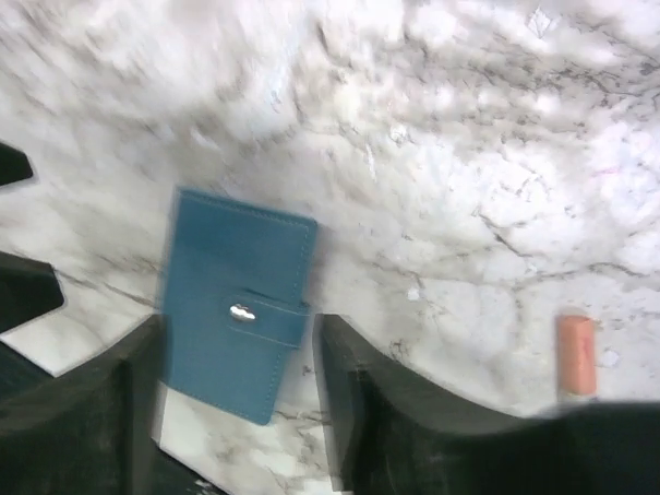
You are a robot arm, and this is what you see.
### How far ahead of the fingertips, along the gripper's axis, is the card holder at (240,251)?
6.9 cm

